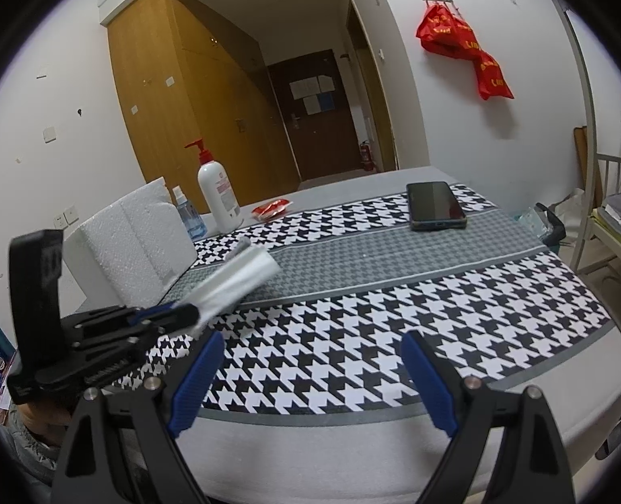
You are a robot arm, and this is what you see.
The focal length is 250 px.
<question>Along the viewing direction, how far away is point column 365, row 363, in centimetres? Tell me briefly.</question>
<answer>The camera sees point column 365, row 363 at a depth of 15.9 centimetres.</answer>
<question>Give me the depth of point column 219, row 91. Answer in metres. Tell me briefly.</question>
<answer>The distance from the camera to point column 219, row 91 is 1.592 metres.</answer>
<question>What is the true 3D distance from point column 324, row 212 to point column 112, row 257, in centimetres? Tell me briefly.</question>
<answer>The estimated distance from point column 112, row 257 to point column 324, row 212 is 34.3 centimetres.</answer>
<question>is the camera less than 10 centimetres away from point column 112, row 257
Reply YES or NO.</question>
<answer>NO</answer>
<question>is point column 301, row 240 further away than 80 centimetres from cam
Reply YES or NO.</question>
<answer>NO</answer>
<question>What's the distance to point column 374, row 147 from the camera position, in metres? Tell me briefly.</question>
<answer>From where the picture was taken, point column 374, row 147 is about 3.070 metres away.</answer>
